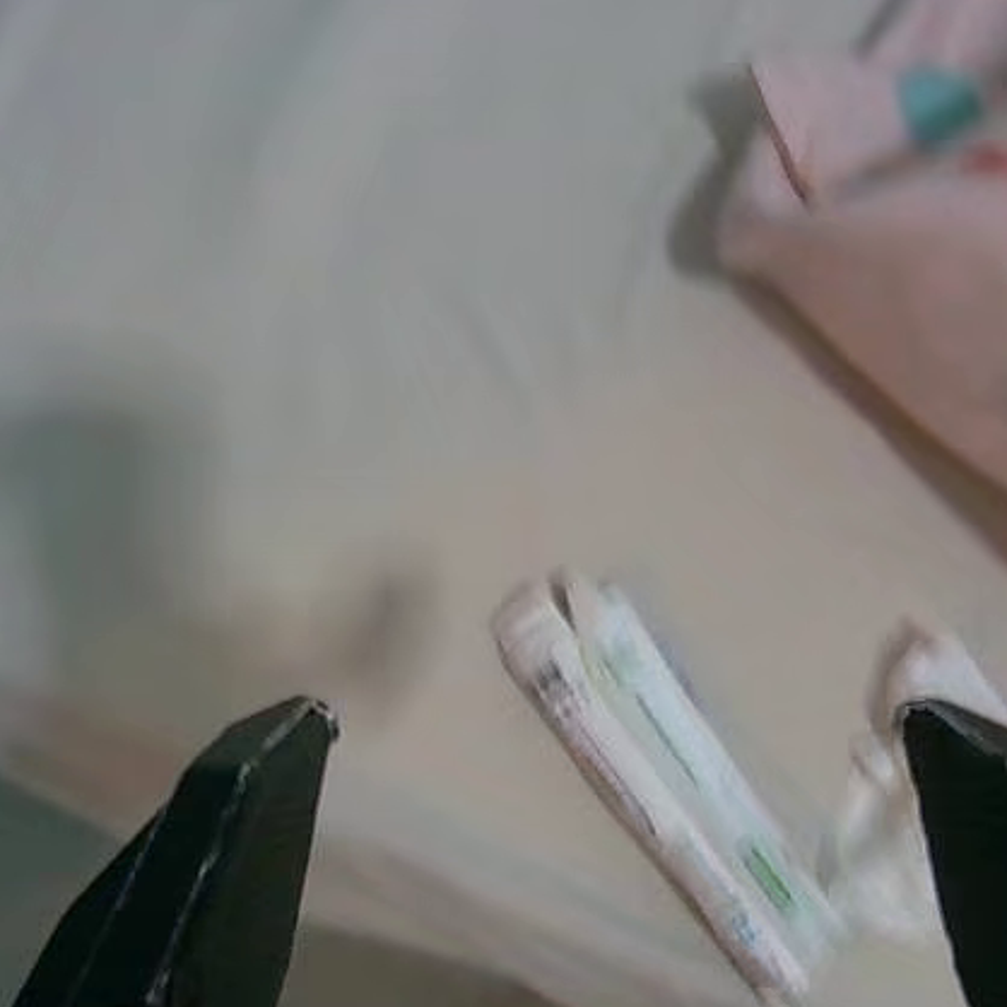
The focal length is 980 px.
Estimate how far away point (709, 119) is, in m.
0.32
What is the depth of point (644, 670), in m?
0.28
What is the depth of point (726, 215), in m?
0.31
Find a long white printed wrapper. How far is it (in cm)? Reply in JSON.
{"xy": [574, 642], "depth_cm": 27.5}
